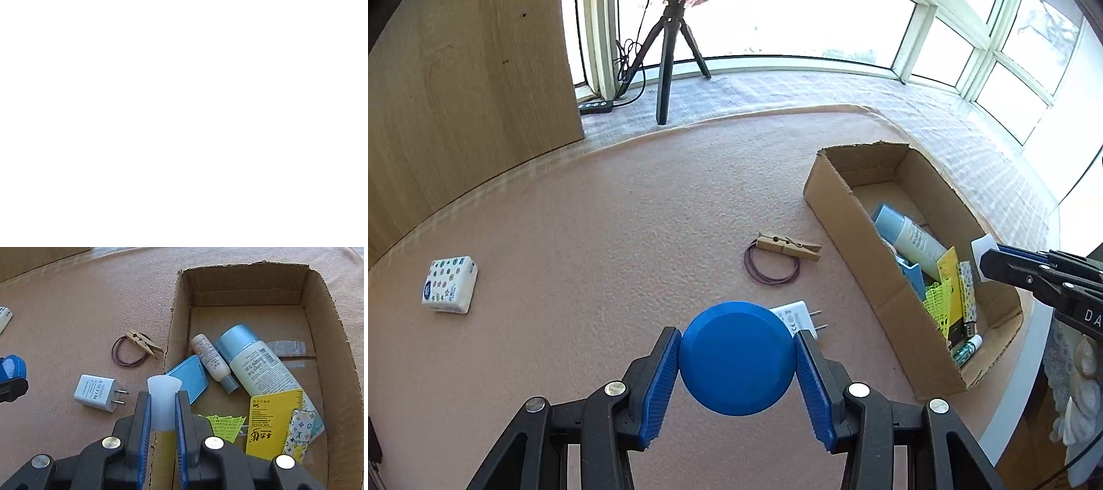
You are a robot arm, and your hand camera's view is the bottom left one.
Give the true size of the white charger at [98, 393] along its longest axis. Answer in metres.
=> 0.057 m
What's the z-distance of the white charger at [98, 393] from the camera? Answer in metres.
=> 0.248 m
Which one's further back, the light blue bottle at [255, 364] or the white translucent cap at [163, 401]?
=> the light blue bottle
Report the depth value at the small white bottle at [211, 358]. Answer in metres.
=> 0.235 m
Determine whether the clothespin at [143, 343] or the yellow card at [271, 422] is closer to the camera.
=> the yellow card
